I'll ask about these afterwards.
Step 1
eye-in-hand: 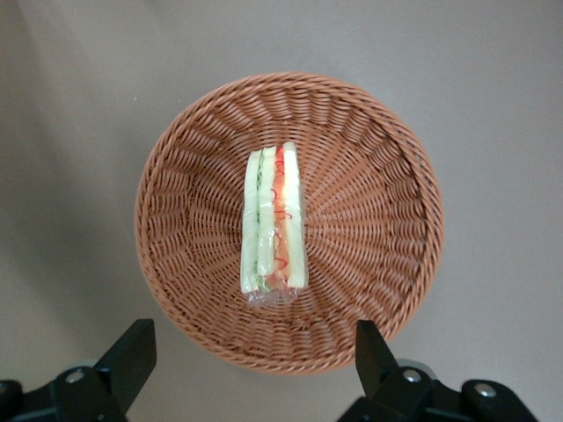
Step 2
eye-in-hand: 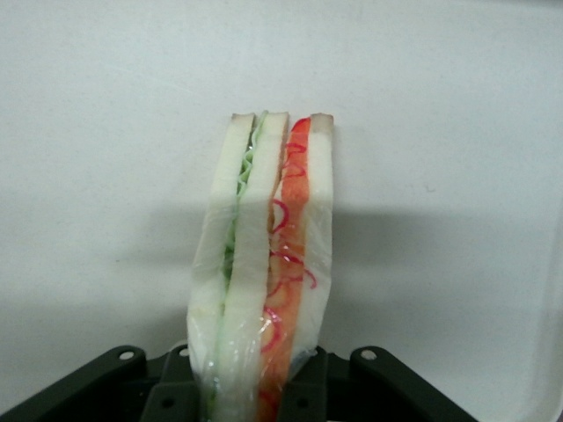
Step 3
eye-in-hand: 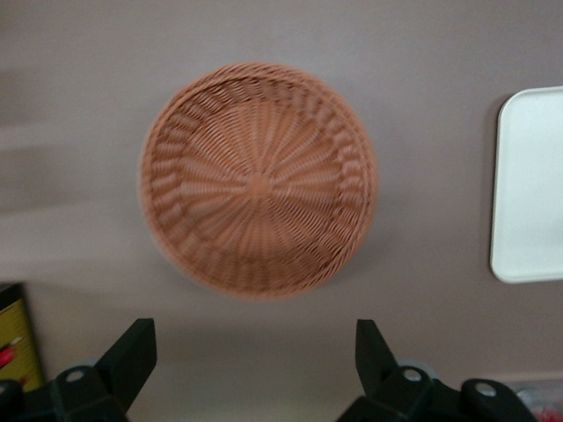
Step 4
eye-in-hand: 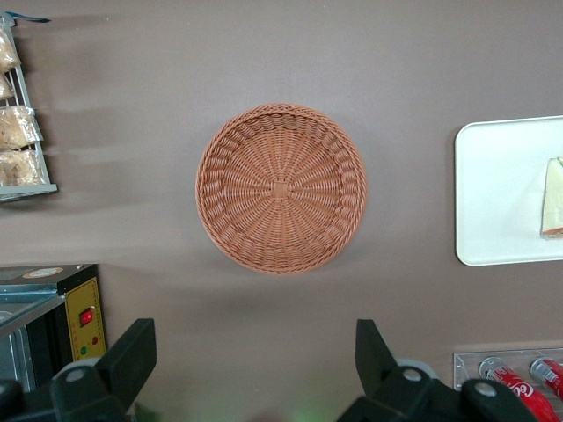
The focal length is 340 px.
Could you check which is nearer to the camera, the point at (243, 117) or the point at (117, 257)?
the point at (243, 117)
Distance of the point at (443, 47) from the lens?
approximately 598 millimetres
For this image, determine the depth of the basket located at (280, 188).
approximately 626 millimetres
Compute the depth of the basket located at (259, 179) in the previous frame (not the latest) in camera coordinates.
approximately 458 millimetres
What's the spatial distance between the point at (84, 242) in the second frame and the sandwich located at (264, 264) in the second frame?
approximately 113 millimetres
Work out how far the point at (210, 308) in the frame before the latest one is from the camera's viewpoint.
approximately 518 millimetres
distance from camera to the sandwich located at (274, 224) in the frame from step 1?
approximately 277 millimetres
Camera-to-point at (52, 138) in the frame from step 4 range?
approximately 637 millimetres
